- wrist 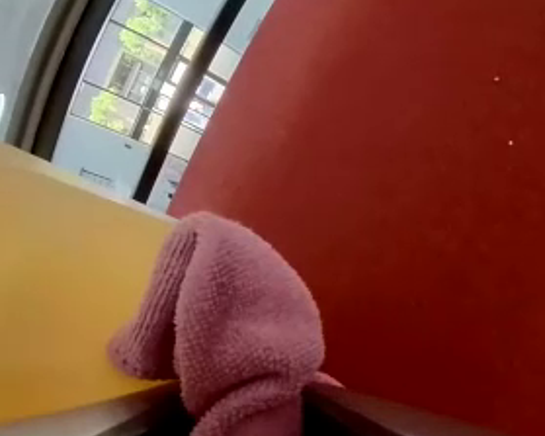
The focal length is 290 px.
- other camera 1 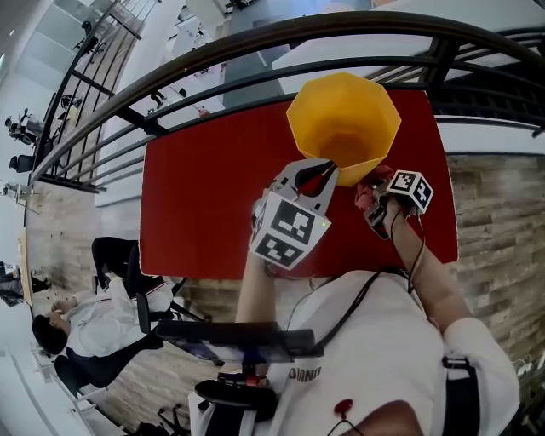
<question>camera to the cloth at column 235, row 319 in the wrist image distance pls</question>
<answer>7.6 cm</answer>
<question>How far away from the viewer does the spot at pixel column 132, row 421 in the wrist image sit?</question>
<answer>5.7 cm</answer>
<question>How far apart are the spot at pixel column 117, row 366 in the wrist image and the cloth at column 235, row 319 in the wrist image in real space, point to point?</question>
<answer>4.6 cm</answer>
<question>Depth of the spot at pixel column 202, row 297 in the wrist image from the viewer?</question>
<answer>7.4 cm</answer>
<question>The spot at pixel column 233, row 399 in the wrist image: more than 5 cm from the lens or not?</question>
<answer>yes</answer>
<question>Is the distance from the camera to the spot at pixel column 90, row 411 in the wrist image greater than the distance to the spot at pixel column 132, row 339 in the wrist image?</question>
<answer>no</answer>
